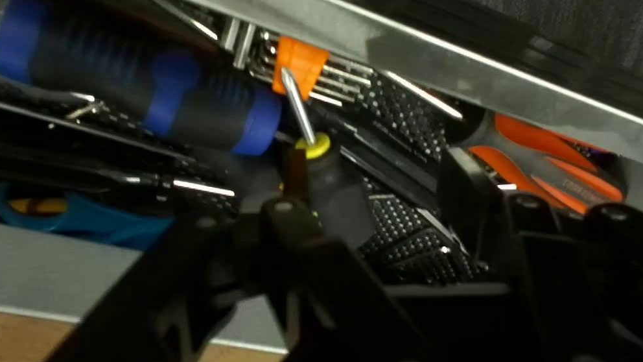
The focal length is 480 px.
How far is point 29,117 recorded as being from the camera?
21.1cm

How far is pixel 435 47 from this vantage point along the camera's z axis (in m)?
0.15

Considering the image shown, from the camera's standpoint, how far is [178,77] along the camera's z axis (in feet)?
0.61

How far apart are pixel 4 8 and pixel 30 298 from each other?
106mm

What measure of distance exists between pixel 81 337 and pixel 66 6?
0.485 ft

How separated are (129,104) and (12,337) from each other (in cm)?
9.4

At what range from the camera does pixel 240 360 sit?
0.20m

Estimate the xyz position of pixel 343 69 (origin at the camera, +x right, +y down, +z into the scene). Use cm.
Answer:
(1.0, -4.9, 20.9)

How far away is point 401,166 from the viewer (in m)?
0.23

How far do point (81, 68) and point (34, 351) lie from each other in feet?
0.34

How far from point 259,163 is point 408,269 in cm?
12.7

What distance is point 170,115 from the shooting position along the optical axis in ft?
0.62

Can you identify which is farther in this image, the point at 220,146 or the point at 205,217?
the point at 220,146

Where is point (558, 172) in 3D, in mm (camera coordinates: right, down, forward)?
(104, -4, 214)

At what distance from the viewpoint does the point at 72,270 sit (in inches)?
7.29

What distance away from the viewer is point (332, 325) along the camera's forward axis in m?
0.08

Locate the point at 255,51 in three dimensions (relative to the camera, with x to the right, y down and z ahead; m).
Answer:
(-0.028, -0.056, 0.203)

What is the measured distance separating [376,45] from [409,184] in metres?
0.10

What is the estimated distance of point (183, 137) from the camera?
19.8cm

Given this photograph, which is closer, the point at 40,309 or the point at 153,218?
the point at 40,309

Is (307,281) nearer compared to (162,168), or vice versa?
(307,281)

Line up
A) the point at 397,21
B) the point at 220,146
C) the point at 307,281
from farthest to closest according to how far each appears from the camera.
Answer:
the point at 220,146, the point at 397,21, the point at 307,281

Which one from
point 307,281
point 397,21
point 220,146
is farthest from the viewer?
point 220,146
